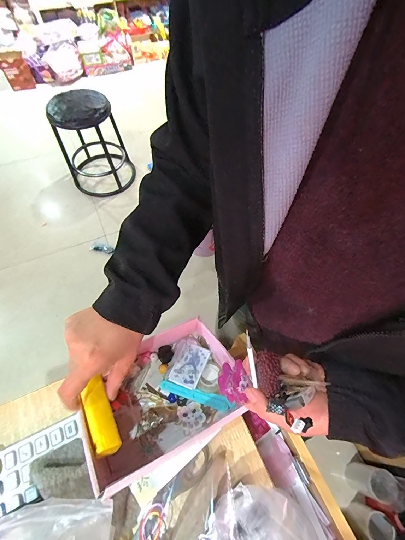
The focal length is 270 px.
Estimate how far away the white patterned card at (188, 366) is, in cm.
39.8
